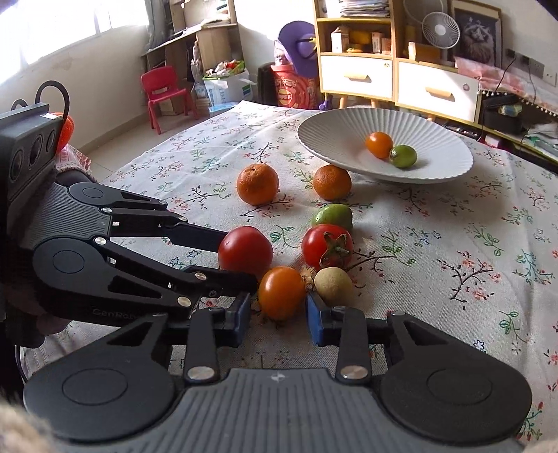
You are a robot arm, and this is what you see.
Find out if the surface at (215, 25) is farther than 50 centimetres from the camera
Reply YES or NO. YES
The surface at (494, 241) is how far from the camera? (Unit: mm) about 168 millimetres
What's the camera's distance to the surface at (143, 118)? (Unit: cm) about 202.7 centimetres
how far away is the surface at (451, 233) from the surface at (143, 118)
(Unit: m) about 2.565 metres
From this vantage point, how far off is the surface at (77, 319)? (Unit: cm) about 8.6 centimetres
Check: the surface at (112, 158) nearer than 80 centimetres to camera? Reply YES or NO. NO
